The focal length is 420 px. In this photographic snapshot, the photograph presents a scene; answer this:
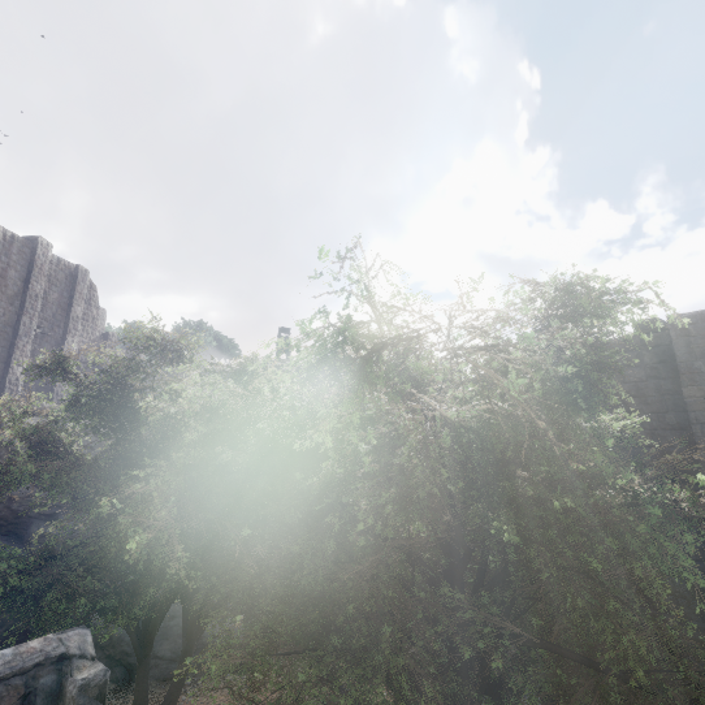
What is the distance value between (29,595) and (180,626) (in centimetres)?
996

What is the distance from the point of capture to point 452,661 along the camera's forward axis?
5996mm

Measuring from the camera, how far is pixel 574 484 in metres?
5.58

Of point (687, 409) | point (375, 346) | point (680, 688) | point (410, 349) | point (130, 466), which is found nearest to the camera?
point (375, 346)

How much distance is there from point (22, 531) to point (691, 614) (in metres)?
23.6

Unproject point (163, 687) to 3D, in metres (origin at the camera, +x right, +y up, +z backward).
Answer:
(-6.66, -11.80, -14.83)

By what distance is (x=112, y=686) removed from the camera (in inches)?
578

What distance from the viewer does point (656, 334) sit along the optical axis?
1225 cm

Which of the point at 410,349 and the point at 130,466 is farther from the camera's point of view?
the point at 130,466

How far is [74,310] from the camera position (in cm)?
3316

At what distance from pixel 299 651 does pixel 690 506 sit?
5268mm

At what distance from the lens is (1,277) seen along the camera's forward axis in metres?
27.0

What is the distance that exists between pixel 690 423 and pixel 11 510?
81.3 feet

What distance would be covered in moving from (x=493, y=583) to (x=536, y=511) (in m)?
2.98

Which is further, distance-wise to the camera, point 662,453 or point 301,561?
point 662,453

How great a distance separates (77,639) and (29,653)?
0.31 m

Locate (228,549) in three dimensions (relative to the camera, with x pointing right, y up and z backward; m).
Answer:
(-2.88, -4.57, -9.72)

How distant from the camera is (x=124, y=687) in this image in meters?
14.7

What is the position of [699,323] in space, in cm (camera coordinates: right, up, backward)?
(934, 79, -1117)

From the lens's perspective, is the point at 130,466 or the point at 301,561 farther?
the point at 130,466

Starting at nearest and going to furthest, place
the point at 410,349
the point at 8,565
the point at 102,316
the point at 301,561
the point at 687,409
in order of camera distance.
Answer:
the point at 410,349
the point at 301,561
the point at 8,565
the point at 687,409
the point at 102,316

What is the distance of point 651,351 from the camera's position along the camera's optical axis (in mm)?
12300

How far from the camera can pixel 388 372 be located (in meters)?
2.93
